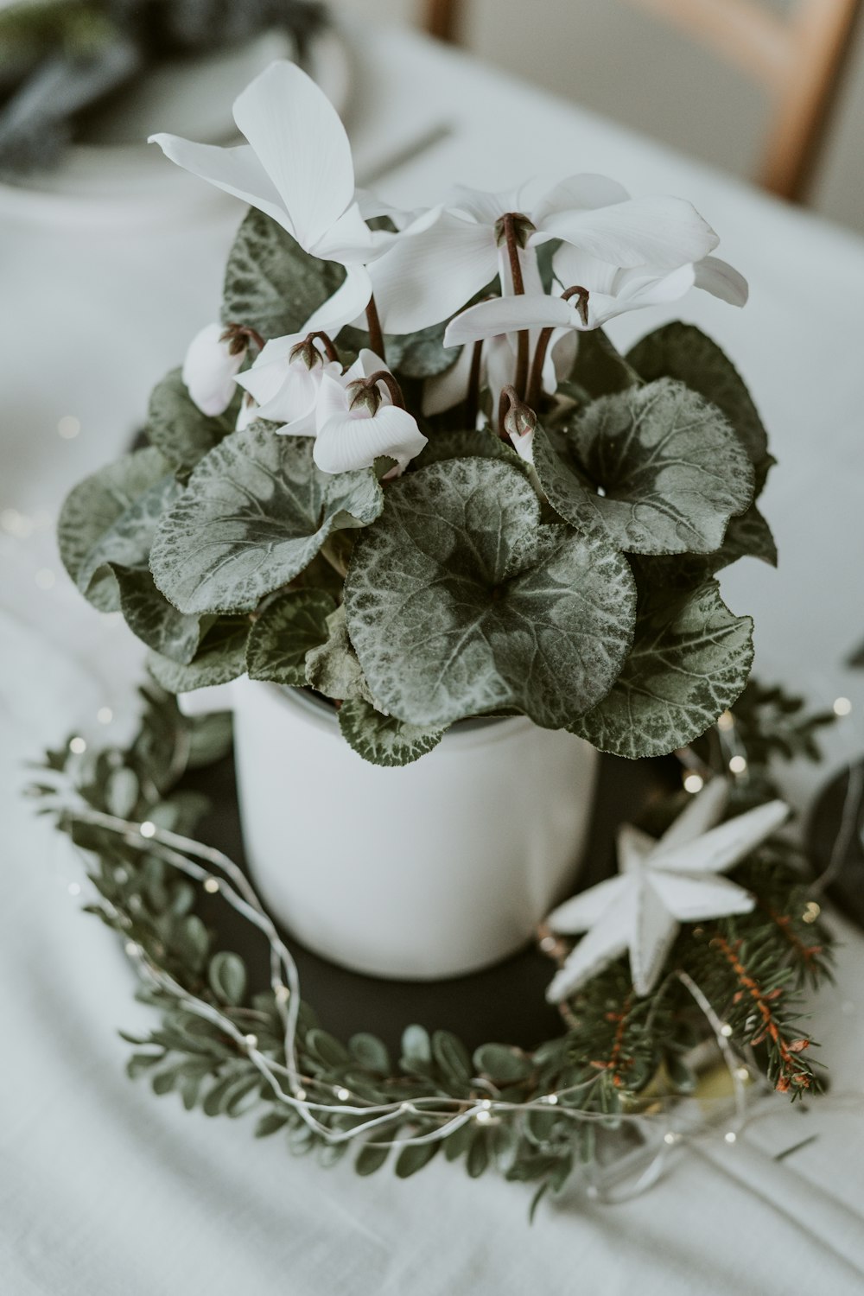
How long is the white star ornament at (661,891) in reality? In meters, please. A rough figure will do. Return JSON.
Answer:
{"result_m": 0.10}
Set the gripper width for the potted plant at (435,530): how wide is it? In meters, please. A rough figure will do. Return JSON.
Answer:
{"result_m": 0.21}
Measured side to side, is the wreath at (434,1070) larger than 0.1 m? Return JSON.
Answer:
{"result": true}
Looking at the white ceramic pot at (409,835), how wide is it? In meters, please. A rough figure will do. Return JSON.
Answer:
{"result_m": 0.12}
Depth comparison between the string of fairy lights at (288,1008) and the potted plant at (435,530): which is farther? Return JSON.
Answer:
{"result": "string of fairy lights"}
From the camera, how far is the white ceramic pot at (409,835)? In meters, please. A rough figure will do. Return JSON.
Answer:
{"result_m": 0.60}
